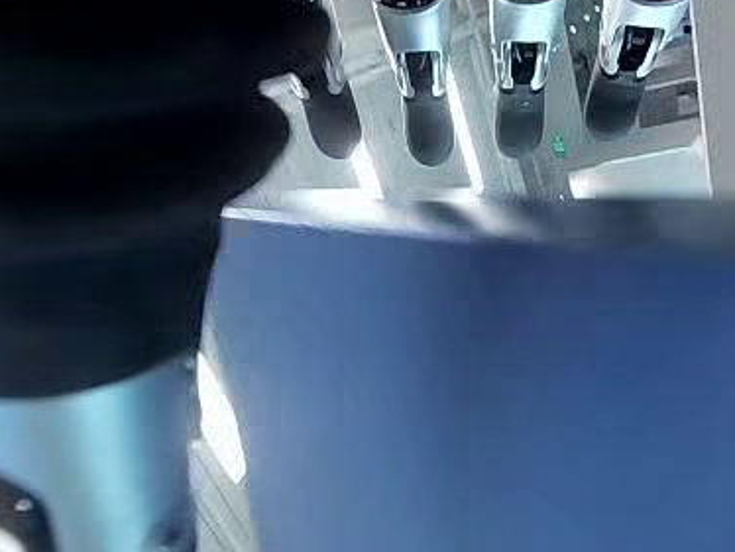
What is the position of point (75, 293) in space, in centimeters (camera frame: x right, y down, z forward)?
(-3.0, 0.2, 6.7)

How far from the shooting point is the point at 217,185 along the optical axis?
6.7 cm

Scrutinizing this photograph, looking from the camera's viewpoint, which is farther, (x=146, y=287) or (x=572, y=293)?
(x=572, y=293)

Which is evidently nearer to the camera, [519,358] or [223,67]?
[223,67]

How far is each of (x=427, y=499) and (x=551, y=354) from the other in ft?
0.230

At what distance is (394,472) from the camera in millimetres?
179

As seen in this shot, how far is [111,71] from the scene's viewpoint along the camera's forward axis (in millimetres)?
54

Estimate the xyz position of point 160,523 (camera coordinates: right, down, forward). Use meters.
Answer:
(-0.033, 0.040, 0.103)

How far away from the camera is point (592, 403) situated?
0.122 meters

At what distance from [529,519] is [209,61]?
0.130 meters

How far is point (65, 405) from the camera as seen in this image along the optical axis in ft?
0.281

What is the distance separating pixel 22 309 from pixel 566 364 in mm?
97

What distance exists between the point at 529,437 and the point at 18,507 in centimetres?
9.8

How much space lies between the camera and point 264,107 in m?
0.067

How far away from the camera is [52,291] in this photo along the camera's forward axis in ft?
0.214

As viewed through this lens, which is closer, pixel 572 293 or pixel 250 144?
pixel 250 144

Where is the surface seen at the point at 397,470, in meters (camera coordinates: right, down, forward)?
(0.009, 0.058, 0.178)

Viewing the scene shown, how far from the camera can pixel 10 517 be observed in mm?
94

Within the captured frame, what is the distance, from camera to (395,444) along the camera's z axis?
175 mm
